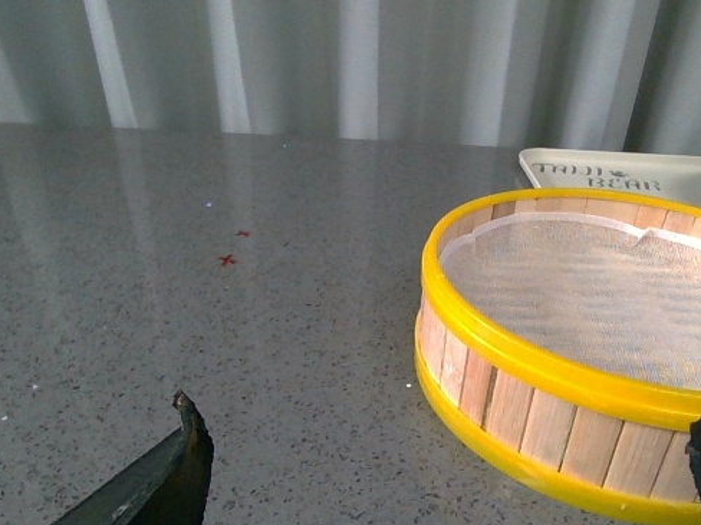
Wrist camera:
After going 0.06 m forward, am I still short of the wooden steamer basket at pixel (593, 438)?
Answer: Yes
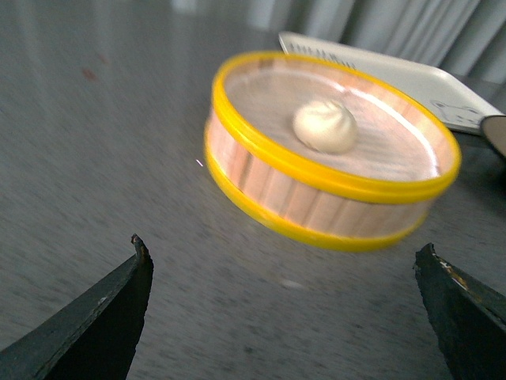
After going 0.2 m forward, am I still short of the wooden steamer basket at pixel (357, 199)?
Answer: No
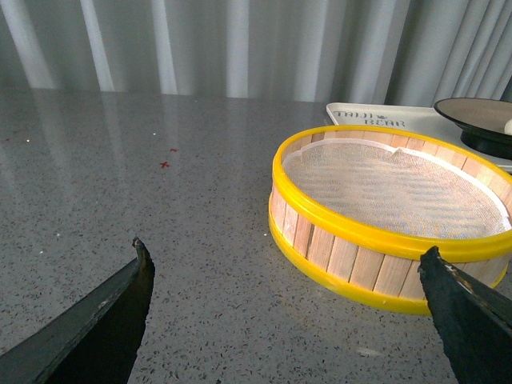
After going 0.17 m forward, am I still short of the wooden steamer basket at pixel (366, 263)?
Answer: No
